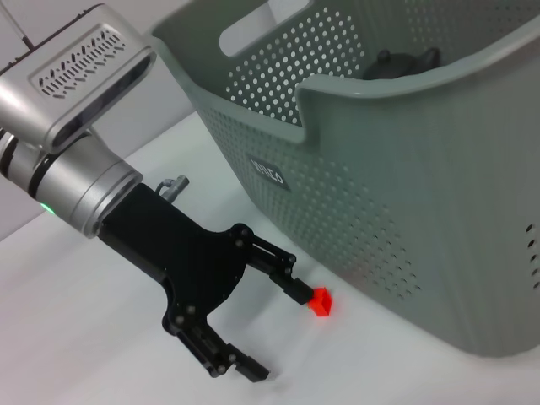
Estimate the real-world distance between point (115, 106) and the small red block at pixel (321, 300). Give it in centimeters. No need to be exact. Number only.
49
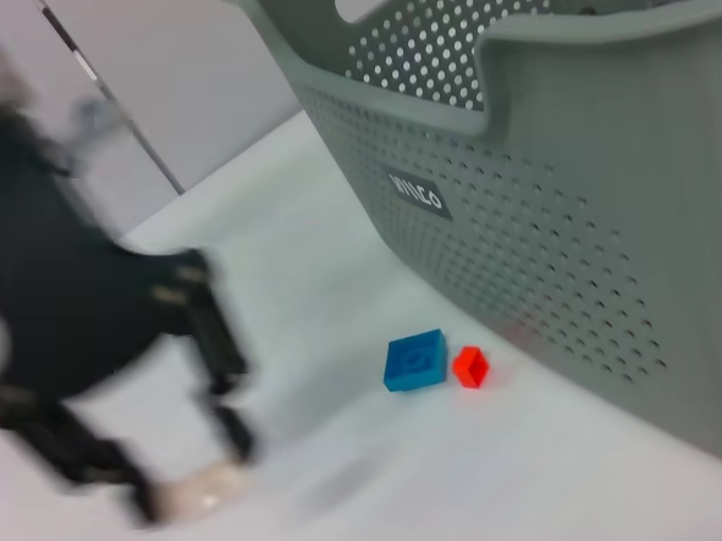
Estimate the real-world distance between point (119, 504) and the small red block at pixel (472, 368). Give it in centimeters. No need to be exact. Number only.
23
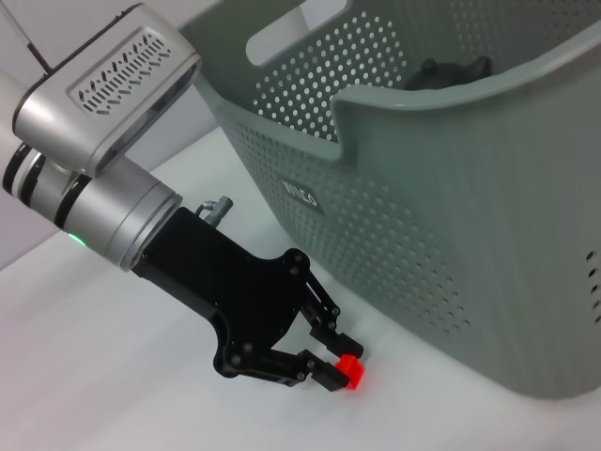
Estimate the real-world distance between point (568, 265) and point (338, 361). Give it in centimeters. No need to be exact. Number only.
18
